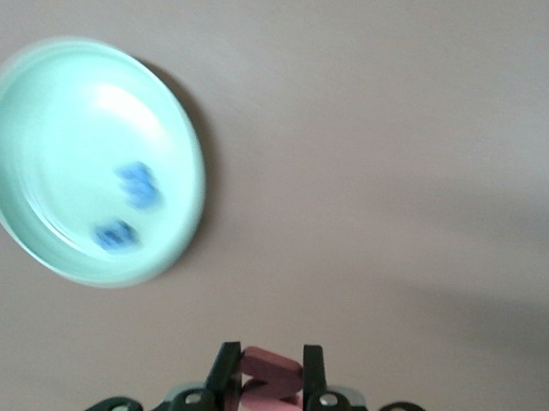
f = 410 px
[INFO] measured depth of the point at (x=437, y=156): 31.4 centimeters
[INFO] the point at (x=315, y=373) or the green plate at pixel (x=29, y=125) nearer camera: the point at (x=315, y=373)
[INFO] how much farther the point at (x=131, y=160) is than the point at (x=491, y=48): 6.8 centimeters
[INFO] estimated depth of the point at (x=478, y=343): 33.1 centimeters
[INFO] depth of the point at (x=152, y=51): 34.7 centimeters
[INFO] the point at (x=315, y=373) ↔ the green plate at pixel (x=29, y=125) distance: 35.3 centimeters
